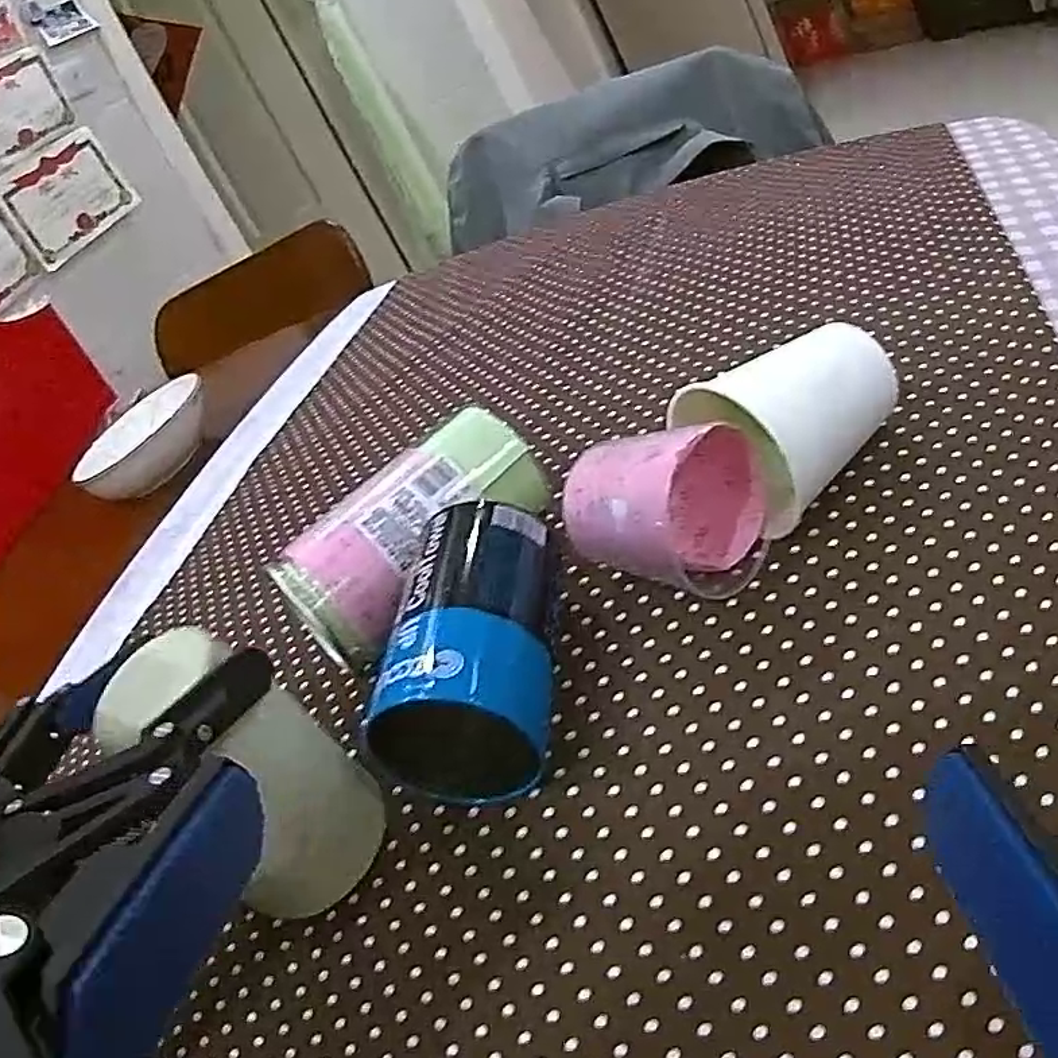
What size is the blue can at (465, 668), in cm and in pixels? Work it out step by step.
True span ≈ 12.5 cm
Opposite edges: (446, 805), (490, 497)
Span in the image = √((490 − 446)² + (805 − 497)²) = 311 px
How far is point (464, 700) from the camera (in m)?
0.266
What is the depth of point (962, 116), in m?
2.650
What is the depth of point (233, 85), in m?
2.111
